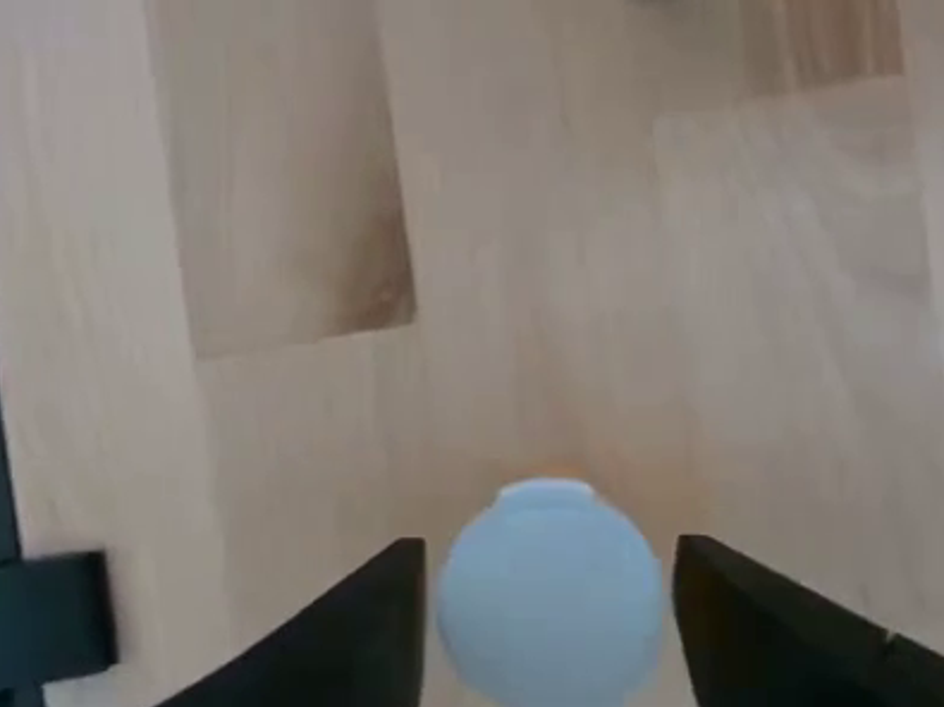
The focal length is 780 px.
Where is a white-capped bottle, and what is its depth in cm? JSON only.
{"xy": [548, 595], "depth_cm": 8.3}
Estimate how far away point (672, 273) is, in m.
0.142
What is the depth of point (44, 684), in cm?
15.6
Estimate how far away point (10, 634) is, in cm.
15.2
